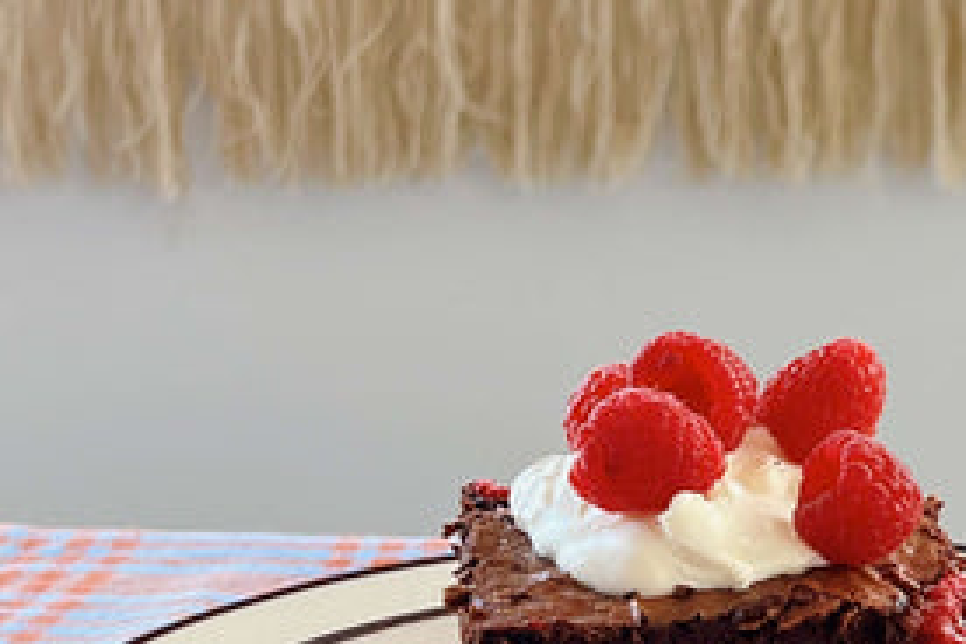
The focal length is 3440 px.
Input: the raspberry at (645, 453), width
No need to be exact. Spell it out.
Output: Two centimetres.
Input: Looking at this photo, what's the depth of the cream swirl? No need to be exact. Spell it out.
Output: Fifty-three centimetres.
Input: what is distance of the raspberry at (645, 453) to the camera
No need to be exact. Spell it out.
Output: Fifty-three centimetres.
